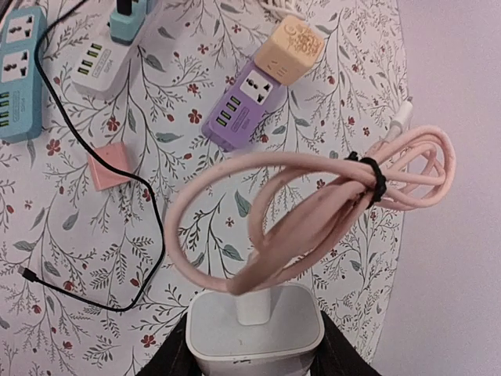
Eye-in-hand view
Prompt: Estimate the width of the lavender adapter: is it below 1 in?
Response: no

Prompt: To bring the lavender adapter over to the block @ <293, 48>, does the robot need to move it down or up in the image?
Response: up

Prompt: Which way, left or right, should the block @ <293, 48> be dragged across the image to reach the white power strip?
Response: left

Prompt: Which way across the photo must the lavender adapter be dragged so that it reaches the white power strip? Answer right or left.
Response: left

